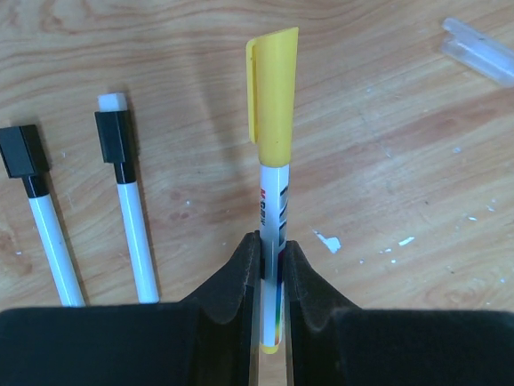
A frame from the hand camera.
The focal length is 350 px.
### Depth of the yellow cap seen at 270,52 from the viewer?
about 95 mm

